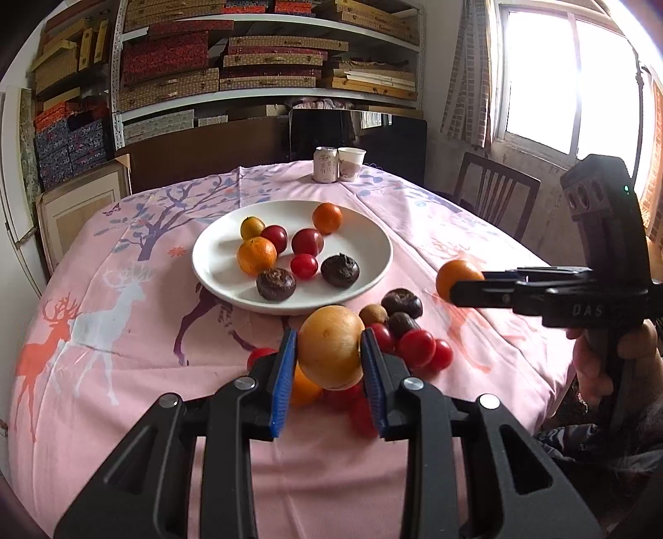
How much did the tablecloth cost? Can't tell from the photo
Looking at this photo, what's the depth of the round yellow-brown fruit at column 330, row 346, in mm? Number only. 109
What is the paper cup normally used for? Holding drinks
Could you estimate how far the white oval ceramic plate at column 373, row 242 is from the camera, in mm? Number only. 349
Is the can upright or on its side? The can is standing upright.
